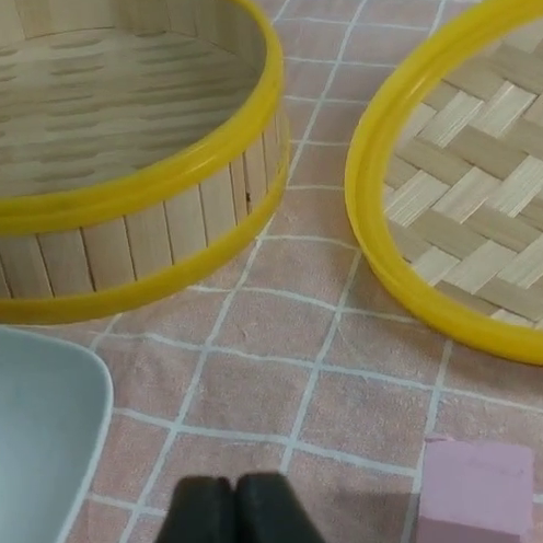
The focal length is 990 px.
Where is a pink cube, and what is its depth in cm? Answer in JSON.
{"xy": [478, 473], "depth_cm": 32.0}
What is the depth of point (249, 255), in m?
0.463
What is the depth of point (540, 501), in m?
0.348
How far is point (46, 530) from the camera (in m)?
0.354
